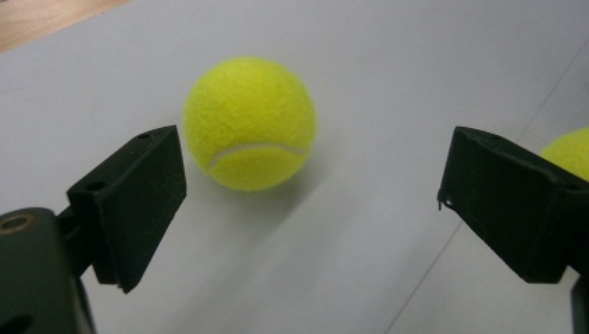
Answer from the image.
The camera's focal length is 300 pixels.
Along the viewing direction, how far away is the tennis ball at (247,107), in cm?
12.3 cm
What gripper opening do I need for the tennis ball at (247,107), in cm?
6.0 cm
